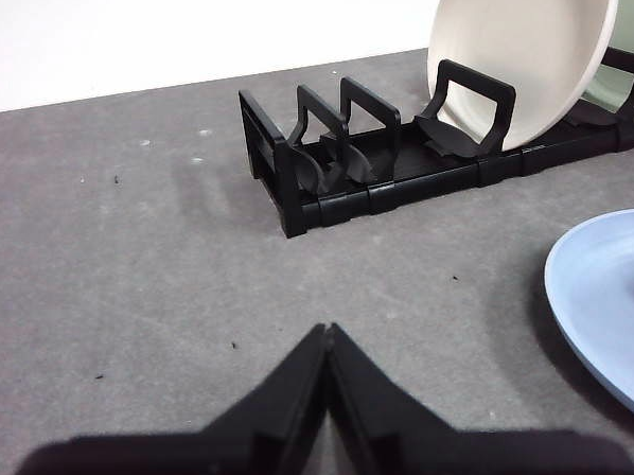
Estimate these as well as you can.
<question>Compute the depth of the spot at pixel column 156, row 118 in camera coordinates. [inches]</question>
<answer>23.5 in</answer>
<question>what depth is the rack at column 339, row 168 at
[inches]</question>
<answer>14.9 in</answer>
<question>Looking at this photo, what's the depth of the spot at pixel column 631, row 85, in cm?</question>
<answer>45.8 cm</answer>
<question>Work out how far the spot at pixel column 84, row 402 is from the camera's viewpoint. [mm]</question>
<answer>253 mm</answer>
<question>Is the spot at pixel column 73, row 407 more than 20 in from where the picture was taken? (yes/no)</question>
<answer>No</answer>
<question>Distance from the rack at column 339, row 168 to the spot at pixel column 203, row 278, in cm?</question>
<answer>13.5 cm</answer>
